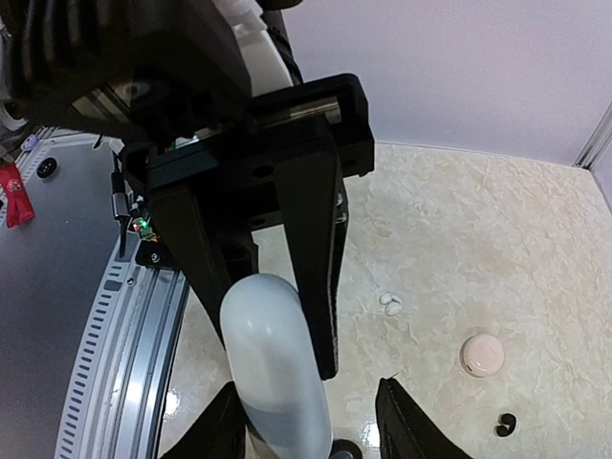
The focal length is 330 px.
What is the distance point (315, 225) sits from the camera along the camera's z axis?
0.334ft

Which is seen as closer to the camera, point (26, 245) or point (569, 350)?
point (569, 350)

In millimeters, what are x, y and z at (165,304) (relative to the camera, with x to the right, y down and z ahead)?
(-173, 94, 367)

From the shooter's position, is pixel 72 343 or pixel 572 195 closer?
pixel 72 343

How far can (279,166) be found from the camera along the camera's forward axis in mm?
101

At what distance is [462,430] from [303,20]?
1.821 ft

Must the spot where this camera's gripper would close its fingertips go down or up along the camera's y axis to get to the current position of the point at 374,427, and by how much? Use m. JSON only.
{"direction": "down", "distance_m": 0.149}

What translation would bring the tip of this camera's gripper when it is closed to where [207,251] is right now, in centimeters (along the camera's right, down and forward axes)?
(-3.5, -4.5, 1.4)

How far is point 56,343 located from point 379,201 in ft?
1.611

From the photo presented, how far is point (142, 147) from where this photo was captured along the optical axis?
0.120 meters

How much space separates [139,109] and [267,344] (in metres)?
0.065

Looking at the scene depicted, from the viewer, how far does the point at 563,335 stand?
1.041 feet

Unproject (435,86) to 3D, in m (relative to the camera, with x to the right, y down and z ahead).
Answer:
(0.209, -0.231, 0.471)

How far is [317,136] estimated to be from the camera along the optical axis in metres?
0.102

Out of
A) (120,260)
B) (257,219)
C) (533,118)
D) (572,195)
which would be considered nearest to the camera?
(257,219)

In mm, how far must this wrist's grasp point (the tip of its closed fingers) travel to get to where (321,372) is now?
17

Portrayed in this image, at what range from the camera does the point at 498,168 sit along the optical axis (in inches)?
19.02

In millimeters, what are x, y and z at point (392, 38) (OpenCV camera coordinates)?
(125, -279, 415)

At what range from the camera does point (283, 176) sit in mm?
101

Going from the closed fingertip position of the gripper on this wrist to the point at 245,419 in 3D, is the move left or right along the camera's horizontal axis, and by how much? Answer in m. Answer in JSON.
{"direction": "left", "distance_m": 0.021}

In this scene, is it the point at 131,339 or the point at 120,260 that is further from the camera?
the point at 120,260

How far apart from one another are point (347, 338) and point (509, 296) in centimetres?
21.6

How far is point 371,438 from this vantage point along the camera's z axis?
10.89 inches

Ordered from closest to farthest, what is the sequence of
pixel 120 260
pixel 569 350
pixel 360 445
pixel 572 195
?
1. pixel 360 445
2. pixel 569 350
3. pixel 120 260
4. pixel 572 195

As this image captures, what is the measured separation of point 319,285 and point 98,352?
14.57 inches

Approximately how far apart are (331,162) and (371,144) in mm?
31

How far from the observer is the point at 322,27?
0.413 metres
